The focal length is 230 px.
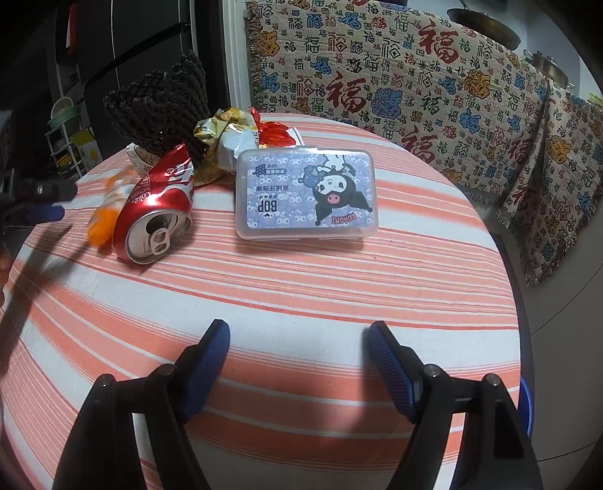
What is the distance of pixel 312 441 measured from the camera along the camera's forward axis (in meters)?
0.084

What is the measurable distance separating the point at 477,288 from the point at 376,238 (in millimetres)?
93

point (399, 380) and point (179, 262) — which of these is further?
point (179, 262)

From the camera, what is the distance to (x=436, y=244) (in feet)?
0.545

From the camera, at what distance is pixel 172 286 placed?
0.135 meters

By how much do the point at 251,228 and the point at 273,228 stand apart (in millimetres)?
13

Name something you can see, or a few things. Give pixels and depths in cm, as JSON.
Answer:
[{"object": "plastic box", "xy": [305, 192], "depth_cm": 13.2}, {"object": "crushed red can", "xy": [154, 211], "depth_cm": 12.5}]

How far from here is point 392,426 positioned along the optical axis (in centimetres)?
8.7

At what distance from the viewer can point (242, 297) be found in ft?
0.433

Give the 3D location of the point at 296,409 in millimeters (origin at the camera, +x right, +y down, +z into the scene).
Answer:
(-1, 73, 94)

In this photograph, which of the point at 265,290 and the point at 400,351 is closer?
the point at 400,351

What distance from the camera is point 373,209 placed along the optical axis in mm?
133

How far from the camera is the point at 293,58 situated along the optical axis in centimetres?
46.1

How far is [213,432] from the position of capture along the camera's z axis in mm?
84

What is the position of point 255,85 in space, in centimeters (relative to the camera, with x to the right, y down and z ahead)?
(-12.9, -51.7, 54.8)

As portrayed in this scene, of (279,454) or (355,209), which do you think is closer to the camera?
(279,454)

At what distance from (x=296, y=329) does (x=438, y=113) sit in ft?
2.245

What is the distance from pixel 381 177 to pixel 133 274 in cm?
24.8
